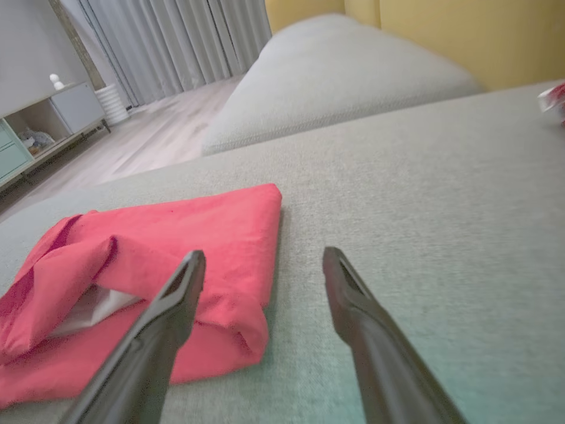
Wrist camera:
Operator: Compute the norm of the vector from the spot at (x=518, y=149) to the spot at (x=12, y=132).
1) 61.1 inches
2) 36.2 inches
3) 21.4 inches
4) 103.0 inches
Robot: 4
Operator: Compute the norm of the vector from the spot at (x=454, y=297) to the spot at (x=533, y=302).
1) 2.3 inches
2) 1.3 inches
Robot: 2
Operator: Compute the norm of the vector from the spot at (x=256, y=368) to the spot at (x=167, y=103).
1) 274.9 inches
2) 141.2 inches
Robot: 2
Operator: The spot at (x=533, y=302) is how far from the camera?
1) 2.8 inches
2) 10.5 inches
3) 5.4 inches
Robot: 3
